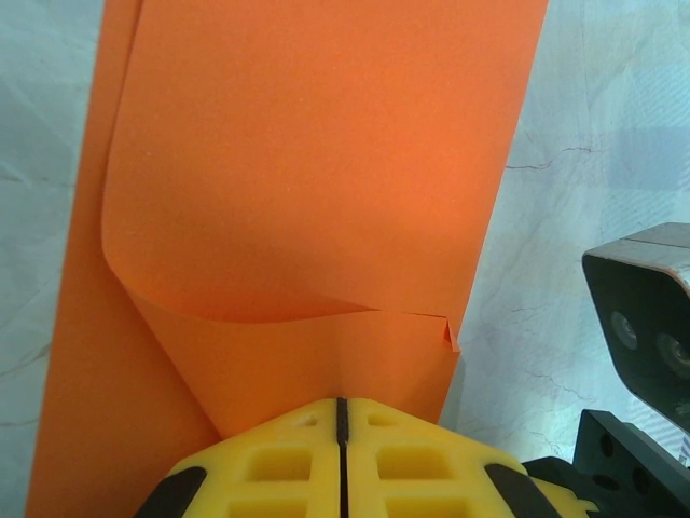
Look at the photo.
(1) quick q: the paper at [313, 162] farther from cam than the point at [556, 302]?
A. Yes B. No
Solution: B. No
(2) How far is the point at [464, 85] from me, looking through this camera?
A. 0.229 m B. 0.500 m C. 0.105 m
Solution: C. 0.105 m
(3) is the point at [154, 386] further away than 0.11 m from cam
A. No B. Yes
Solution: A. No
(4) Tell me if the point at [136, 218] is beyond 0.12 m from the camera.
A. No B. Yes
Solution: A. No
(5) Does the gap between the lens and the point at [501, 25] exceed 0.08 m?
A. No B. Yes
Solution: B. Yes
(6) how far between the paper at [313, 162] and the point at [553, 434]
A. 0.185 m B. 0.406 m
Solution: A. 0.185 m
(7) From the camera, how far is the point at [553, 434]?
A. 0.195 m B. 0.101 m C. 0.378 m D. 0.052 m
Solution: A. 0.195 m
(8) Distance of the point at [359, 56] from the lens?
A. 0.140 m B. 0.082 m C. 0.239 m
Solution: B. 0.082 m
